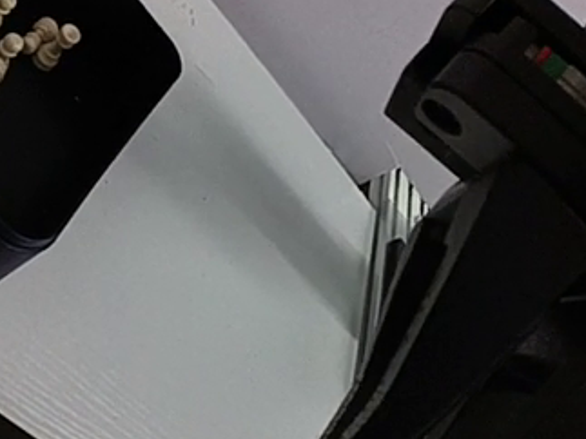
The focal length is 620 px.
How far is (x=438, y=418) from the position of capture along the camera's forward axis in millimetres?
96

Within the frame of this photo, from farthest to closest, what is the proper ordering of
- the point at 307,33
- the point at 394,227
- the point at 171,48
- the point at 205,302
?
the point at 394,227 → the point at 307,33 → the point at 205,302 → the point at 171,48

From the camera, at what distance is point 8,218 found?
28.8 centimetres

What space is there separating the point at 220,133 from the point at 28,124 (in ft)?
0.59

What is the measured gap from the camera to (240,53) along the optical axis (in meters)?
0.55

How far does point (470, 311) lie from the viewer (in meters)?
0.09

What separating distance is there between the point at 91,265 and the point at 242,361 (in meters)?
0.12

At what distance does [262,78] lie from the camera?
56.3cm

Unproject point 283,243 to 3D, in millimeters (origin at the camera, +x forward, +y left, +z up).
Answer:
(490, 7, -19)

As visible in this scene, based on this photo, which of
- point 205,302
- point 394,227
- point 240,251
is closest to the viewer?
point 205,302

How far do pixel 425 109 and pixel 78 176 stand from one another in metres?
0.26

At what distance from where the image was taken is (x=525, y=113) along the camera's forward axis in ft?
0.30

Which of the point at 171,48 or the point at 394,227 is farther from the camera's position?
the point at 394,227

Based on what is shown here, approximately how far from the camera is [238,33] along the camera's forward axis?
0.56 m

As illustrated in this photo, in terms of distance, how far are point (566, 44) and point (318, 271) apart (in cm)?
43.0

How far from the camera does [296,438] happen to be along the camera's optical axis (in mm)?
407

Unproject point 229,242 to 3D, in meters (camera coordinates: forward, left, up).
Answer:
(0.432, 0.045, -0.016)

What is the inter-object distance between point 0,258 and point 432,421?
200 millimetres

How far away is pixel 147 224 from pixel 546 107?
310mm

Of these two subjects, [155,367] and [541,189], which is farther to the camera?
[155,367]

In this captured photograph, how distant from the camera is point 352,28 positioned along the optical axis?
1.873 feet

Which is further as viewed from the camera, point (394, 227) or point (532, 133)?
point (394, 227)

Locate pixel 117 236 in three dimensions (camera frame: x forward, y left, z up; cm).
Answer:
(34.8, 10.2, -0.9)
